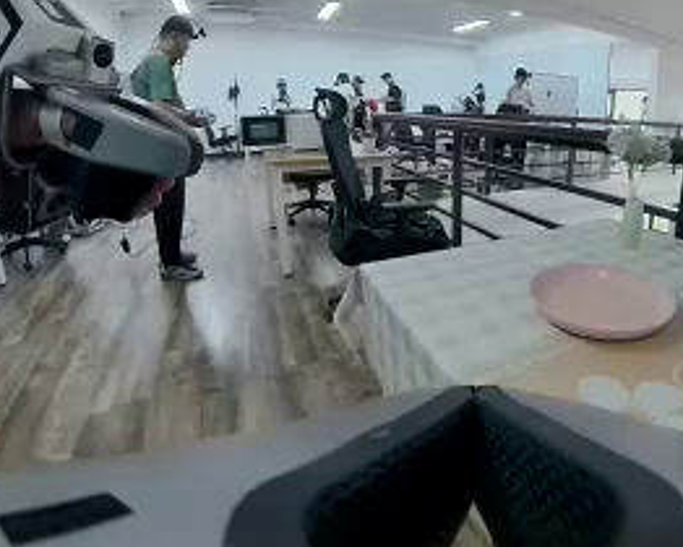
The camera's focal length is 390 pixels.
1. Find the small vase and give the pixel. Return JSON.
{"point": [637, 217]}
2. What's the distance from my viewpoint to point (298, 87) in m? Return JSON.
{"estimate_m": 5.43}
